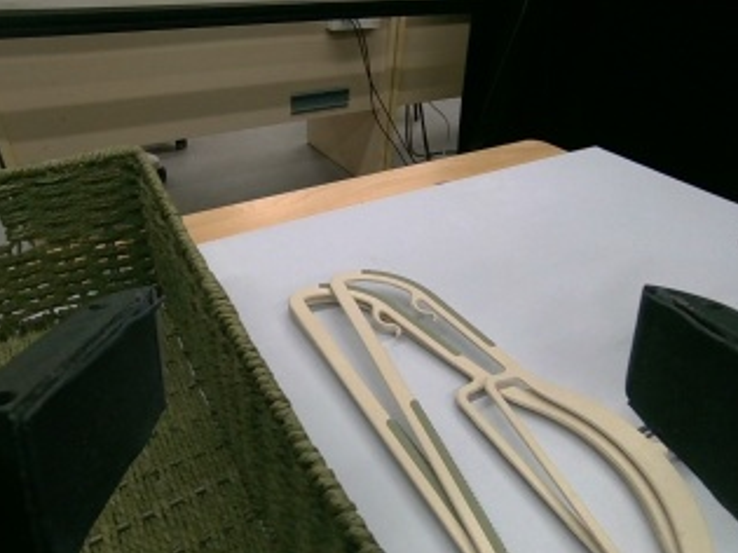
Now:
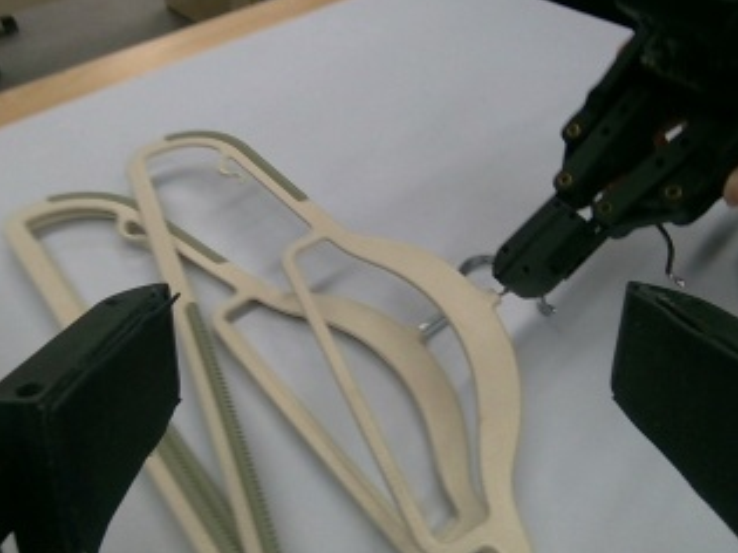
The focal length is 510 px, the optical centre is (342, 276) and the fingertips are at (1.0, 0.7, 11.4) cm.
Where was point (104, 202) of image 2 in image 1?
[361, 295]
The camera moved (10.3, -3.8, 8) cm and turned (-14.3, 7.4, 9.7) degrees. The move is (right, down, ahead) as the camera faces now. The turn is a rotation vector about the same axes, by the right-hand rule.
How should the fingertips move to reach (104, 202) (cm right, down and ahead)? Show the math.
Match in image 1: (361, 295)
Lens distortion: small
With the camera's turn undone = (361, 295) rotated by (14.3, -7.4, -9.7) degrees = (287, 168)
Parallax in x = 287 - 104 = 183 px
Pixels from centre = 287 - 342 = -55 px
Depth = (focal length × move right - pixels from centre × move ahead) / parallax = (510 × 10.3 - (-55) × 8) / 183 = (5253 - (-440)) / 183 = 5693 / 183 = 31.1 cm
Right of the camera = (x - centre x) × depth / focal length = (104 - 342) × 31.1 / 510 = -14.5 cm
Down from the camera = (y - centre y) × depth / focal length = (202 - 276) × 31.1 / 510 = -4.5 cm
Offset = (right, down, depth) - fingertips = (-14.5, -4.5, 31.1) - (1.0, 0.7, 11.4) = (-15.5, -5.2, 19.7) cm
Is that point where the fingertips would close? no
